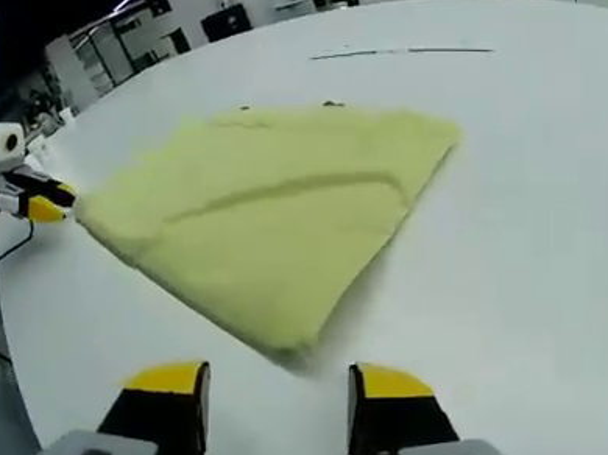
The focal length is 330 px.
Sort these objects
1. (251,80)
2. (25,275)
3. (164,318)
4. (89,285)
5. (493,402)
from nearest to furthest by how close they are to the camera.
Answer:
(493,402), (164,318), (89,285), (25,275), (251,80)

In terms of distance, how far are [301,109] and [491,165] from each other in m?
0.205

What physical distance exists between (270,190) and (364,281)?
0.105 metres

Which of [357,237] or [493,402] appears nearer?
[493,402]

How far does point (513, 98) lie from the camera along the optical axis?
238 mm

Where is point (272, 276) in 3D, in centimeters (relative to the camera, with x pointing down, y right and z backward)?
(2.6, -1.7, -17.1)

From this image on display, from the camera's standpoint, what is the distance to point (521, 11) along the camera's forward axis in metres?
0.474

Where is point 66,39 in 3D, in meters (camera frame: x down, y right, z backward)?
(-3.255, -4.053, -3.878)

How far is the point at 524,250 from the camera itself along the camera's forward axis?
13.8cm

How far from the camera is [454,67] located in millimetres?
318

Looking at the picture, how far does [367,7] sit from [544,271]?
0.990 m

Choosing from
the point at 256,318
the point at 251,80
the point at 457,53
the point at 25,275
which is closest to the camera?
the point at 256,318

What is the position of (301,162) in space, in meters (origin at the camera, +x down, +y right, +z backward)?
(-0.049, -0.001, -0.247)

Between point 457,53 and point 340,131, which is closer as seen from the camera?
point 340,131

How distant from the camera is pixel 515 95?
0.791 ft

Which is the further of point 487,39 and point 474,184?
point 487,39

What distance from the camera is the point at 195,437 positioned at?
6.9cm

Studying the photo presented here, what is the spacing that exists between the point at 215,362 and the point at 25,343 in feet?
0.641

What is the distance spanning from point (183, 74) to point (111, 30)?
5677 mm

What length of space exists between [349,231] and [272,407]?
0.099 meters

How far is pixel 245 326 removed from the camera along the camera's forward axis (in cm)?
15.3

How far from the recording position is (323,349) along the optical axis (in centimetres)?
13.6

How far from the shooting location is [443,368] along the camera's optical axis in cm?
11.4
